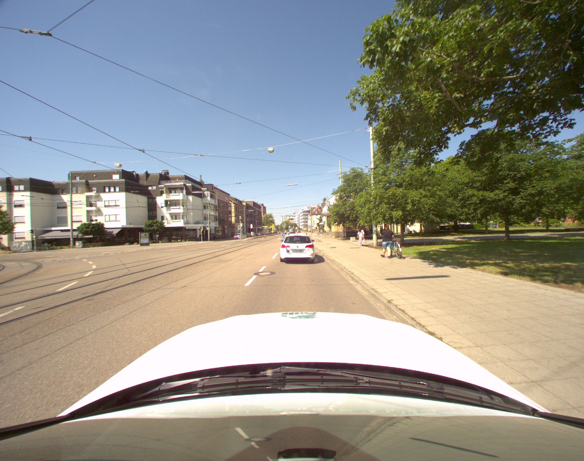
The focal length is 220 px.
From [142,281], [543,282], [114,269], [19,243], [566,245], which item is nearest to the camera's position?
[543,282]

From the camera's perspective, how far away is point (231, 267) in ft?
32.9

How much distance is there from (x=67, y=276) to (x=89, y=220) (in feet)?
145

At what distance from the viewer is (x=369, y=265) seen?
28.2 feet

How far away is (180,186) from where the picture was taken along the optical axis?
4706cm

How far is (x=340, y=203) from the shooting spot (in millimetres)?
28438

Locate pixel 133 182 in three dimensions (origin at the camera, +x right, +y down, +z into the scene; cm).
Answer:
(-3302, -929, 4426)

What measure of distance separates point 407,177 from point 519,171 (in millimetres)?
7521

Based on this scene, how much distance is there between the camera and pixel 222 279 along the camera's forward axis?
7.22 m

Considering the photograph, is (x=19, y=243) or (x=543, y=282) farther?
(x=19, y=243)

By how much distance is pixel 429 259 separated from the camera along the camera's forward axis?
29.3 ft

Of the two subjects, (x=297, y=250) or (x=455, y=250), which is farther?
(x=455, y=250)

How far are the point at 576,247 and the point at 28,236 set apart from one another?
2636 inches

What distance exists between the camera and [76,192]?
41525mm

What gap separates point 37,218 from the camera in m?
39.5

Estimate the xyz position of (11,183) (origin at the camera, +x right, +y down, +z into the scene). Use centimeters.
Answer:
(-5006, -795, 3843)

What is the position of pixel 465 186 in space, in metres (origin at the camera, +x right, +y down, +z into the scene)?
(14.25, -3.55, 18.36)

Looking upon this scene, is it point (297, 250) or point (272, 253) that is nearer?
point (297, 250)

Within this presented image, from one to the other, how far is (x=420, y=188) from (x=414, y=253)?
300 inches

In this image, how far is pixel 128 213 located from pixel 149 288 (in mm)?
46232

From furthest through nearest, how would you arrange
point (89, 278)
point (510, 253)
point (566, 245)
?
point (566, 245) → point (510, 253) → point (89, 278)

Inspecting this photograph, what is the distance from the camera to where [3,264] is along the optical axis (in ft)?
52.6

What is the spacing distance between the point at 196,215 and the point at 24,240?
2796cm
